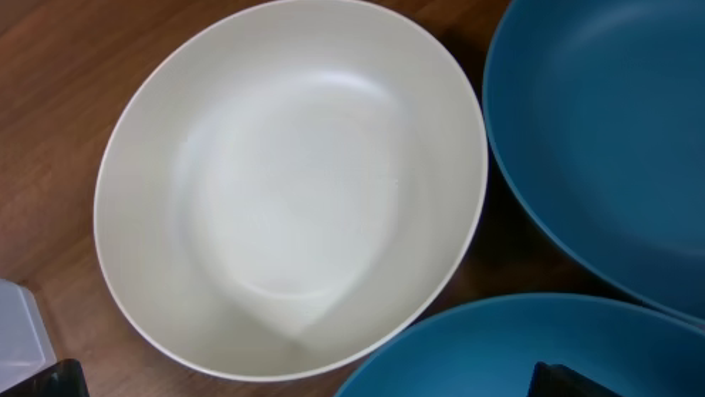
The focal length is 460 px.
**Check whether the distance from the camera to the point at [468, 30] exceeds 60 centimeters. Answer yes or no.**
no

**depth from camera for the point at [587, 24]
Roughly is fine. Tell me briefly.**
Roughly 26 centimeters.

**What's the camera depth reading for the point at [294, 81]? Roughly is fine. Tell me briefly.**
Its depth is about 29 centimeters.

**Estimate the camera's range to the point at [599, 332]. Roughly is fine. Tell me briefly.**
Maybe 18 centimeters.

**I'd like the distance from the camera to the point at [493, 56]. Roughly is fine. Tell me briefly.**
Roughly 22 centimeters from the viewpoint.

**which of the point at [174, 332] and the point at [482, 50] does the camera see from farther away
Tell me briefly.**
The point at [482, 50] is deeper.

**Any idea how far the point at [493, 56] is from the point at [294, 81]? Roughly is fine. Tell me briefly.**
Approximately 12 centimeters.

